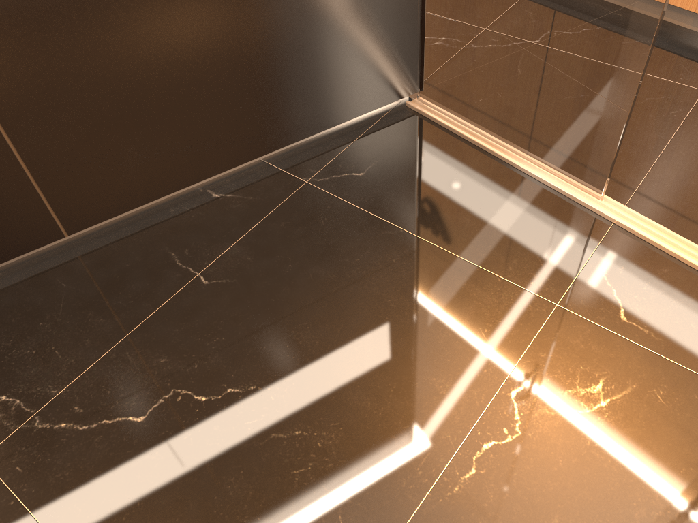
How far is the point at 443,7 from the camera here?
2.14 metres

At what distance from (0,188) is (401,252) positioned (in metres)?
1.26

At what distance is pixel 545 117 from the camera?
2.05m

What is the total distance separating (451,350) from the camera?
1737mm

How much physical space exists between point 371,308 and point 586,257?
71cm

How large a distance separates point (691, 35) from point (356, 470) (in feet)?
8.19

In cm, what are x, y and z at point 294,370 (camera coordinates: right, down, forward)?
(-16, 31, 173)

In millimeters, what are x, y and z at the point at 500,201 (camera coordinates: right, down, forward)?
(532, -209, 2121)

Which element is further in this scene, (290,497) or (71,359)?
(71,359)

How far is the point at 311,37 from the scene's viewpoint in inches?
81.8

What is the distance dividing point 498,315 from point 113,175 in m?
1.33

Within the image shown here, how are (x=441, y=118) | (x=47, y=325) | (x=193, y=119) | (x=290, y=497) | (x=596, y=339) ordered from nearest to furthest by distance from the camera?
(x=290, y=497), (x=596, y=339), (x=47, y=325), (x=193, y=119), (x=441, y=118)

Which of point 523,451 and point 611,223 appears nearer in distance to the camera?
point 523,451

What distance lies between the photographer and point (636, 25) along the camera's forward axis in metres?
1.64

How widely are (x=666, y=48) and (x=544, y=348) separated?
1756mm

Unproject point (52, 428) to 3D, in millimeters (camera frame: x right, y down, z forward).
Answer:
(-816, 460, 1661)

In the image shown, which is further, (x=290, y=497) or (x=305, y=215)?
(x=305, y=215)

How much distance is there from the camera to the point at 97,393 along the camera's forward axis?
5.66 ft

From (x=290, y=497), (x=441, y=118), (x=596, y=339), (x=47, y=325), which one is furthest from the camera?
(x=441, y=118)

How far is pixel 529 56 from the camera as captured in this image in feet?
6.45

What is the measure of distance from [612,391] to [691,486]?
0.28m

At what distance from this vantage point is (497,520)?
4.66 feet

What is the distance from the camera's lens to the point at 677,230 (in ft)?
6.48
